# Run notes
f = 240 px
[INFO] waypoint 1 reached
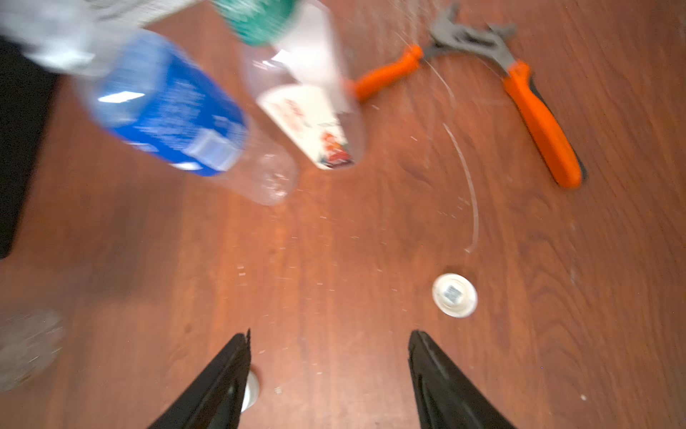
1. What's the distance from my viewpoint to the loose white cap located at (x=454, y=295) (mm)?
197
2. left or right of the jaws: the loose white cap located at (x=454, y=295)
right
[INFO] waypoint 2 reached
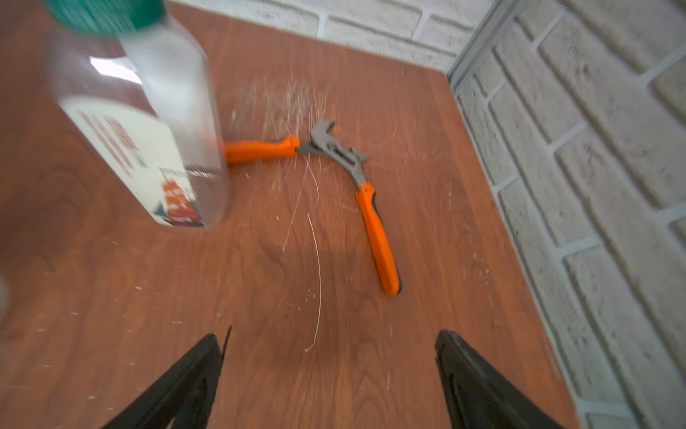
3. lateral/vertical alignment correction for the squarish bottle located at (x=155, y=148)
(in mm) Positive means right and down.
(-98, -57)
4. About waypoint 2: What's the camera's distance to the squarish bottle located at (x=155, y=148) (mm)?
133
